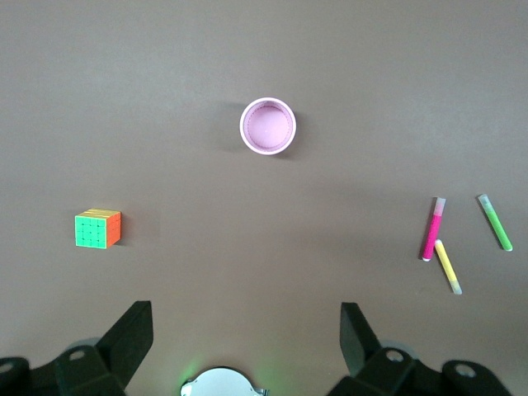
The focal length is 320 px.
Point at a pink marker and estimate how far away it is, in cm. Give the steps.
Position in the image: (440, 201)
Edges: (426, 261), (442, 198)
Apparent size = √((442 - 426)² + (261 - 198)²) = 65 px
Actual size ≈ 13.1 cm
Distance = focal length · actual size / apparent size = 320 · 13.1 / 65 = 64.5 cm
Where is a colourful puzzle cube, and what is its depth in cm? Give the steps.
Position in the image: (97, 226)
Edges: (96, 247), (98, 208)
Apparent size = √((98 - 96)² + (247 - 208)²) = 39 px
Actual size ≈ 7.8 cm
Distance = focal length · actual size / apparent size = 320 · 7.8 / 39 = 64.0 cm
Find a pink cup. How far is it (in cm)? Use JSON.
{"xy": [268, 125], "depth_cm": 59.9}
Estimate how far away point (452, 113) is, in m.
0.592
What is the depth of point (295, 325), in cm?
69.3
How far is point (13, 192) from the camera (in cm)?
63.9
